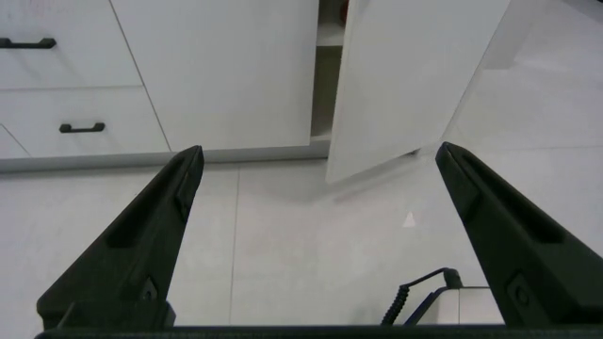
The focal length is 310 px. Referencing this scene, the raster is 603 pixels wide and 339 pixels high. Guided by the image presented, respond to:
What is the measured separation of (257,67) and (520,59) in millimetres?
1445

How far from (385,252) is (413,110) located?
0.366m

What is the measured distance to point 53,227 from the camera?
0.812 m

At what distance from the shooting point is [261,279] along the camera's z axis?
0.737 metres

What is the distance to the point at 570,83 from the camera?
138.1cm

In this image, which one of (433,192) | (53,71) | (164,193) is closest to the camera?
(164,193)

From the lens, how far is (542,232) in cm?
8.7

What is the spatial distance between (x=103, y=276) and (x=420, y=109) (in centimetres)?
82.4

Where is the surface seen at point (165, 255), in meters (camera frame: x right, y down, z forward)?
(-0.041, 0.024, 0.092)

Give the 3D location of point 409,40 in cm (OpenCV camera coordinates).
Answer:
(21.4, -27.6, 62.9)

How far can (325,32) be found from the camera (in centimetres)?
70.0

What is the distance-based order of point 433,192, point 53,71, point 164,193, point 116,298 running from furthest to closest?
point 433,192
point 53,71
point 164,193
point 116,298

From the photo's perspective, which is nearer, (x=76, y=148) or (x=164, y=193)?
(x=164, y=193)

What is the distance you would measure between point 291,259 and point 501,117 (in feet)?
3.255

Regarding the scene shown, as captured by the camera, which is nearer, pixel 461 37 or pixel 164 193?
pixel 164 193

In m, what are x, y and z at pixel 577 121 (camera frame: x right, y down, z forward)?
(1.051, -0.215, 1.202)

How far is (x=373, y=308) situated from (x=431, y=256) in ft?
0.679

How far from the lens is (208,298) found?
706mm

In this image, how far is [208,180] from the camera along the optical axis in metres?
0.921

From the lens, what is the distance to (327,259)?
77.4cm

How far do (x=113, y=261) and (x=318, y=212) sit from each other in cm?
79.6

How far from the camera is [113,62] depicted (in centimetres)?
65.5
